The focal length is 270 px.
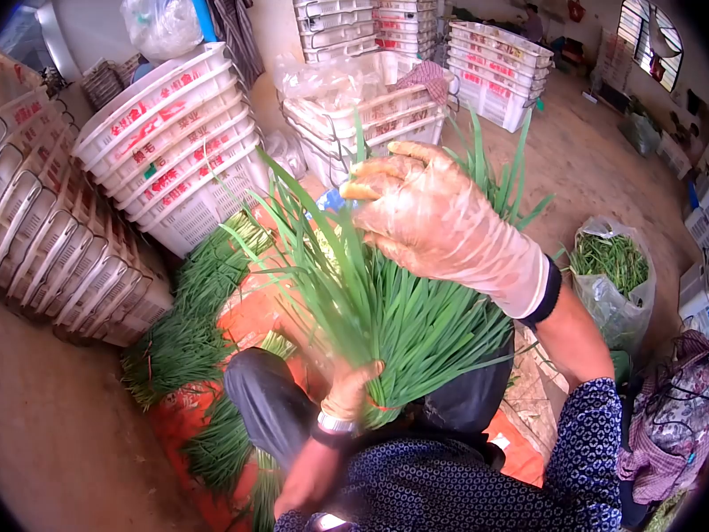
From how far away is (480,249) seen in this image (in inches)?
7.69

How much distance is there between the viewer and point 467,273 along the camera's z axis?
0.207 meters

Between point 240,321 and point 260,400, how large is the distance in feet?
1.889

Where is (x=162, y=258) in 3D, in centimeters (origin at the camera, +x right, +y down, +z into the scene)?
(-98.8, -4.0, 115.1)

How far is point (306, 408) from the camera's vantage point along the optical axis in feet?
1.636

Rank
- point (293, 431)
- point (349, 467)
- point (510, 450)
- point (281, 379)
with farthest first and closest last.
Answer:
point (510, 450), point (281, 379), point (293, 431), point (349, 467)

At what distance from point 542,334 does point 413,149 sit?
21.5cm

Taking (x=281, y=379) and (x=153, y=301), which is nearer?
(x=281, y=379)

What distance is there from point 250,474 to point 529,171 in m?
1.960

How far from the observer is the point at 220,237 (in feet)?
3.598

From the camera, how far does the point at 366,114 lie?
0.838 meters

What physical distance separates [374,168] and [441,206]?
6.9 centimetres

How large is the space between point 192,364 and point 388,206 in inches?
38.52

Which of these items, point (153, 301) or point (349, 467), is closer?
point (349, 467)

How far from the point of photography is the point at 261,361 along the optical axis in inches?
20.55

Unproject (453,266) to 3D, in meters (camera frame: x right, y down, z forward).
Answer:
(0.078, 0.000, 0.205)

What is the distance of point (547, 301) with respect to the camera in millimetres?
195

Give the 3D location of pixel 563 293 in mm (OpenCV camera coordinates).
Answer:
(194, 25, 197)

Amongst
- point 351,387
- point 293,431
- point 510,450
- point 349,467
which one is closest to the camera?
point 351,387

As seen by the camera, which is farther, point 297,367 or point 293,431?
point 297,367

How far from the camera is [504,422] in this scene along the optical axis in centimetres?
72.8

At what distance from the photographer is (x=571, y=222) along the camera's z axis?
1107 mm

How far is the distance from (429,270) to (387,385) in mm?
252
